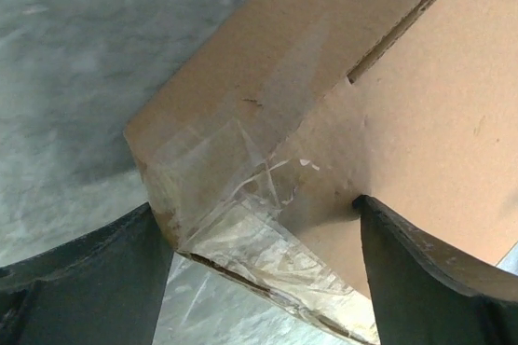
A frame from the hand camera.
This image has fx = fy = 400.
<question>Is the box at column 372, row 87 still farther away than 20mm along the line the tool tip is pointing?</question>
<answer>No</answer>
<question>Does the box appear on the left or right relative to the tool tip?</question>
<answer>Right</answer>
